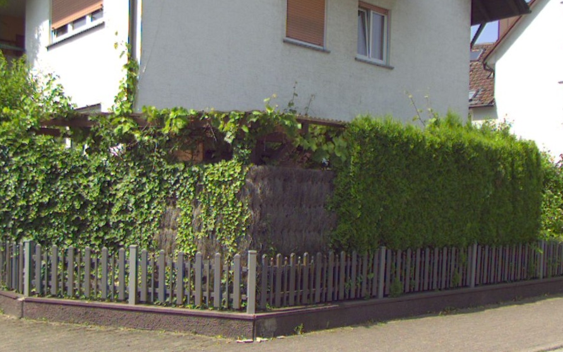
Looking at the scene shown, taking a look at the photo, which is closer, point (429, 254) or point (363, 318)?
point (363, 318)

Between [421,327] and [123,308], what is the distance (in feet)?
11.9

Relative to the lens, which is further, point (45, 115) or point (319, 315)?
point (45, 115)

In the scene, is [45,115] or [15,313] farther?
[45,115]

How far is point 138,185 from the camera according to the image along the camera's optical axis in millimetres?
7736

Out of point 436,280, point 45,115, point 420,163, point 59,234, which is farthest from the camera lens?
point 436,280

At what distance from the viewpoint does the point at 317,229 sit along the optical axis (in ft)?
26.0

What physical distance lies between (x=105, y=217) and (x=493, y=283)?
6.32 metres

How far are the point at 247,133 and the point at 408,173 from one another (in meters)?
2.68

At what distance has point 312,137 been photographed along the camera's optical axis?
311 inches

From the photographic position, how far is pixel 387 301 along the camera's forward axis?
8383 mm

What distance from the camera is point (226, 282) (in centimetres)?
704

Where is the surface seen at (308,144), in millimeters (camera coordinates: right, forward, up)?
(318, 7728, 364)

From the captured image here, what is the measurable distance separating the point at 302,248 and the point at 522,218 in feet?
16.7

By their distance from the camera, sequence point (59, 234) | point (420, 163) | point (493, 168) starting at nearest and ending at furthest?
point (59, 234) < point (420, 163) < point (493, 168)

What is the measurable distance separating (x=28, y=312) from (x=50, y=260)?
0.66 meters

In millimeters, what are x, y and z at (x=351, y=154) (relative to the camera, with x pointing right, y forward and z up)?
(869, 8000, 257)

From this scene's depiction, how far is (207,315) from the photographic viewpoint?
6.85 metres

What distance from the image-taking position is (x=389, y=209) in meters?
8.53

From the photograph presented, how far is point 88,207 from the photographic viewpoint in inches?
309

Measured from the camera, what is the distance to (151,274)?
7.42 metres

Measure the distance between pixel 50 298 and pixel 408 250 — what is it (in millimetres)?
4944

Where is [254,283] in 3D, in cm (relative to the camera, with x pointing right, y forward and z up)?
(-32, 702, -118)
